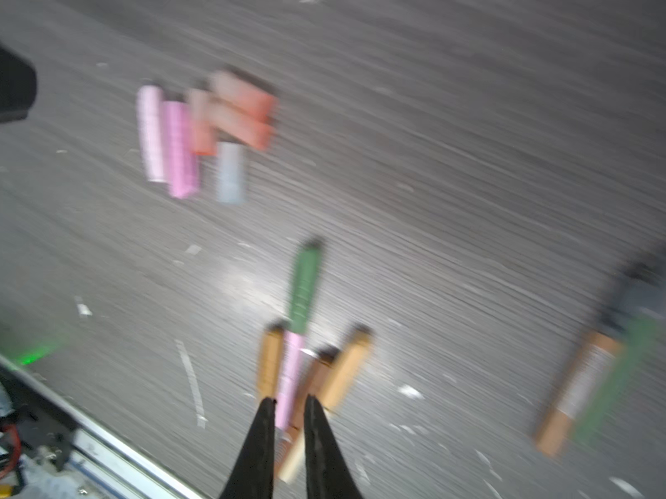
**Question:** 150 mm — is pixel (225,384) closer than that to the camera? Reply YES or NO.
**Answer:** NO.

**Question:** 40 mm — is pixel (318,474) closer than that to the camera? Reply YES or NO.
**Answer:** NO.

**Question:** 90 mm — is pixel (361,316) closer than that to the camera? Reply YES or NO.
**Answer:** NO.

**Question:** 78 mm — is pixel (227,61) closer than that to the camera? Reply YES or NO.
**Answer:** NO.

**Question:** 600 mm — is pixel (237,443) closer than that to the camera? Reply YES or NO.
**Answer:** YES.

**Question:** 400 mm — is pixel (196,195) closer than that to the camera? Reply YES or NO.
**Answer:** YES.

